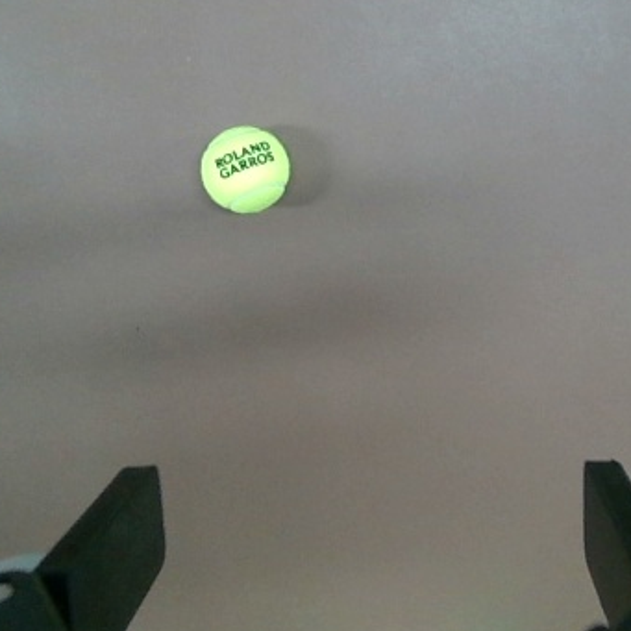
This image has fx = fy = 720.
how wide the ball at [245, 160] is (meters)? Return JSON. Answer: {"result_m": 0.065}
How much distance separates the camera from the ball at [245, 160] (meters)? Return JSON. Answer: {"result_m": 0.537}
